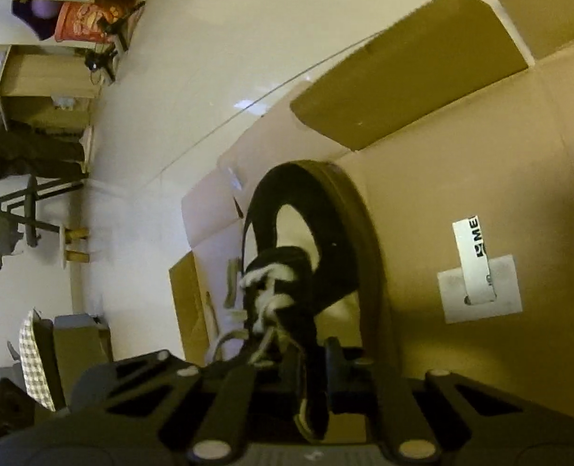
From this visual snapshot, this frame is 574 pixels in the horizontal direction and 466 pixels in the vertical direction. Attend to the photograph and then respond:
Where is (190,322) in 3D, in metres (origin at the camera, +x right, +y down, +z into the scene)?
(-0.124, 0.112, 0.423)

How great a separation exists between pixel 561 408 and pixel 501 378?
0.126 feet

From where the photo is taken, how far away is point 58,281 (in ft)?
8.095

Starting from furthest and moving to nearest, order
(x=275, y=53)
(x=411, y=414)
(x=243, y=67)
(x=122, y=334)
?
(x=122, y=334) → (x=243, y=67) → (x=275, y=53) → (x=411, y=414)

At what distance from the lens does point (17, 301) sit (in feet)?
7.340

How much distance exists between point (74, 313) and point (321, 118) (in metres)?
3.000

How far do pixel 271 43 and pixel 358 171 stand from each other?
200 millimetres

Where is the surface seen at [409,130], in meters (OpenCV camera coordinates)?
(0.073, -0.064, 0.198)

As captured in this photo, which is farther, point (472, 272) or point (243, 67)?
point (243, 67)

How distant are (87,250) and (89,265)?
0.151 m

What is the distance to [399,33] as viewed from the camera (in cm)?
13.6

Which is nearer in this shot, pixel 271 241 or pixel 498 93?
pixel 498 93

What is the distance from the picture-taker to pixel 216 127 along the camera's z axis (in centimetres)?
41.9

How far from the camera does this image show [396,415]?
0.062m

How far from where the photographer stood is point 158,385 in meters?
0.079

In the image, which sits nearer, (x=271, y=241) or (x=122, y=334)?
(x=271, y=241)

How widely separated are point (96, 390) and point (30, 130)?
9.266 ft

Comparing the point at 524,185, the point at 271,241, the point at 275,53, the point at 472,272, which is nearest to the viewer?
the point at 524,185

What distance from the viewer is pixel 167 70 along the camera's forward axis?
0.635 metres

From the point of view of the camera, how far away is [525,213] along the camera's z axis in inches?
5.60

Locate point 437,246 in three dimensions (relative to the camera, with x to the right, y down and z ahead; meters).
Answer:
(0.084, 0.007, 0.183)

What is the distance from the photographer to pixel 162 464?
4.9cm

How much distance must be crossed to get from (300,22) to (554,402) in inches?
14.02
